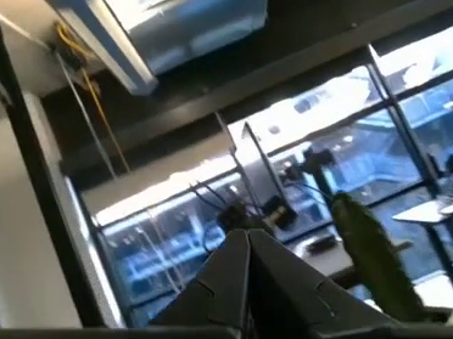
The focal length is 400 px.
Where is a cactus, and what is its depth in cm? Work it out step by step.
Position in the image: (370, 256)
Endpoints: (358, 274), (397, 251)
Size in pixels = sqrt((397 - 358)^2 + (274 - 251)^2) = 45 px
True size ≈ 6.7 cm
Distance from the camera = focal length * true size / size in pixels = 400 * 6.7 / 45 = 59.6 cm
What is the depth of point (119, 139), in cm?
400.3
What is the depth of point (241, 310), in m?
0.064
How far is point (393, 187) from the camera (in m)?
4.022
